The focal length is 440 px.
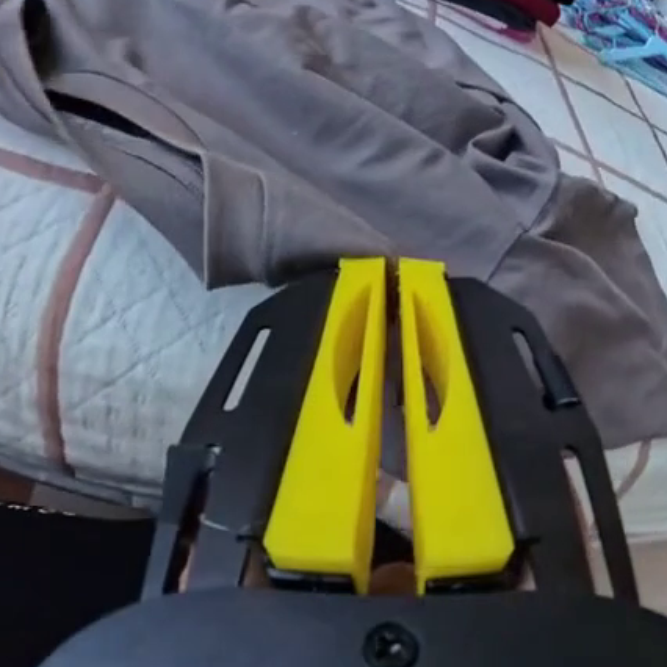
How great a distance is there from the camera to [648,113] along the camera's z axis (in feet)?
1.83

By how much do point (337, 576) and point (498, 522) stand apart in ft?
0.09

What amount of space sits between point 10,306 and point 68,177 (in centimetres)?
7.9

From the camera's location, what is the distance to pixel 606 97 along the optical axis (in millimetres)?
519

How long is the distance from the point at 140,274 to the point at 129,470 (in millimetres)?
111

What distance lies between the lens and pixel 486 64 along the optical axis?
1.426ft

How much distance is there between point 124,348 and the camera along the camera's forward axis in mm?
211

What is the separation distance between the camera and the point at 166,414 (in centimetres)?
21.5

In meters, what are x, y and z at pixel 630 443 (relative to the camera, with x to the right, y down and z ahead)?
(0.215, 0.084, 0.269)

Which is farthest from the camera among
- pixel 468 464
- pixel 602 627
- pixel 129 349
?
pixel 129 349

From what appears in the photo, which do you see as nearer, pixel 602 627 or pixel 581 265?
pixel 602 627

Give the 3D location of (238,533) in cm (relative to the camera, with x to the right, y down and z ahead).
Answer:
(-1.6, 3.1, 6.5)

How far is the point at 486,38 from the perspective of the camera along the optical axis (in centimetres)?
47.9

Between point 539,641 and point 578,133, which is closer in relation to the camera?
point 539,641

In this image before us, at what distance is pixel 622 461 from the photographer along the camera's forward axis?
0.890ft

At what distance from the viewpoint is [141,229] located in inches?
8.91

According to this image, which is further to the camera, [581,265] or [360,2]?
[360,2]

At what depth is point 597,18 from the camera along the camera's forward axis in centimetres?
65.7

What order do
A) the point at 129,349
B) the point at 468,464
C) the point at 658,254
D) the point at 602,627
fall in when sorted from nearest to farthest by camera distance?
1. the point at 602,627
2. the point at 468,464
3. the point at 129,349
4. the point at 658,254

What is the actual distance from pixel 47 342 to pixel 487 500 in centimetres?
22.5

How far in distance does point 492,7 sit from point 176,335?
22.61 inches

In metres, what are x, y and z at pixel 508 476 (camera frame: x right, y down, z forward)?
(0.028, 0.024, 0.067)

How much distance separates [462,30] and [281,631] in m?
0.62
